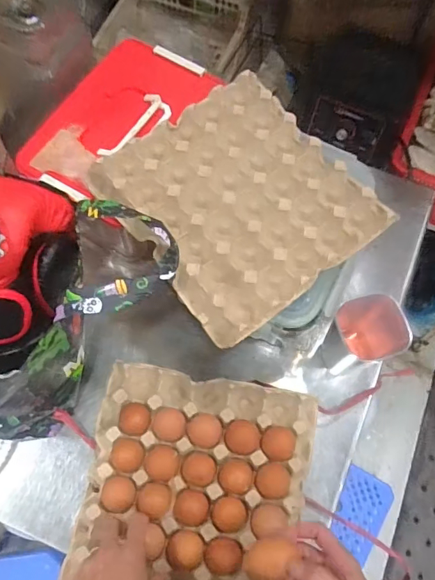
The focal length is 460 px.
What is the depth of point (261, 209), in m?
0.587
